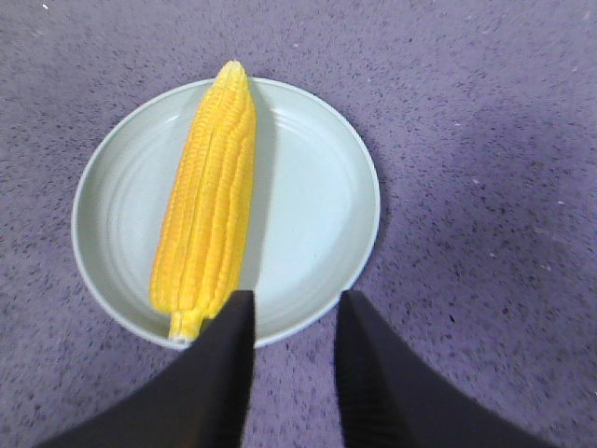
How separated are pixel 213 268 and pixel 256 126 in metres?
0.13

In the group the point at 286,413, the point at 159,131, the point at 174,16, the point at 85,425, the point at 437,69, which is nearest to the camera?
the point at 85,425

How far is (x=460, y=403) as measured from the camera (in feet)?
0.23

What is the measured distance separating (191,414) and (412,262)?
0.25m

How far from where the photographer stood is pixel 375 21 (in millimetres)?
402

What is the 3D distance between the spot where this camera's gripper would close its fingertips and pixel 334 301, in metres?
0.15

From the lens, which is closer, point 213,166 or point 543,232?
point 213,166

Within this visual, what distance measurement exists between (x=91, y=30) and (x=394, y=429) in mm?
451

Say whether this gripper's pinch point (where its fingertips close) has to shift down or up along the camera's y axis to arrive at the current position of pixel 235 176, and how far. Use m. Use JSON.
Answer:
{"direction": "up", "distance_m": 0.050}

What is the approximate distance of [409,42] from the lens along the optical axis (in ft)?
1.28

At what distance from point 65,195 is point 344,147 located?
0.675 feet

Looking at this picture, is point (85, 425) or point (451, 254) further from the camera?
point (451, 254)

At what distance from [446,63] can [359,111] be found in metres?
0.09

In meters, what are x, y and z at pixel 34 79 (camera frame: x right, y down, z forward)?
(-0.226, -0.110, 0.394)

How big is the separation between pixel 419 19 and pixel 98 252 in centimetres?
32.0

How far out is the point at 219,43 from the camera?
0.40m

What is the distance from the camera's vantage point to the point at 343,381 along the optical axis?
10.7cm

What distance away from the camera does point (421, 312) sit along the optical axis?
28.6 centimetres

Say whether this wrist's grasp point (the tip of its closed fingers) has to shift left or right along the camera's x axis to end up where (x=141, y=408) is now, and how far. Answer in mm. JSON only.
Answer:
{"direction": "left", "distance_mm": 23}

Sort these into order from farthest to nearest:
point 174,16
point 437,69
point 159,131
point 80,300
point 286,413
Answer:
point 174,16 → point 437,69 → point 159,131 → point 80,300 → point 286,413

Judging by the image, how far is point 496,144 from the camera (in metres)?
0.34

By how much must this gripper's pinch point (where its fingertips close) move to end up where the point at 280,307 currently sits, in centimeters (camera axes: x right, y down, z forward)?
(-1.2, 3.0, 16.1)

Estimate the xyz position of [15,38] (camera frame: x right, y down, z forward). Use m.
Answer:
(-0.259, -0.155, 0.420)

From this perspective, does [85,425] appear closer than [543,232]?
Yes

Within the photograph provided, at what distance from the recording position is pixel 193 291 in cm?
25.1

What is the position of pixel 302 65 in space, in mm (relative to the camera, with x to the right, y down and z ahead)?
(3, -120, 383)

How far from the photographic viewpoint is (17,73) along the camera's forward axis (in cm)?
39.9
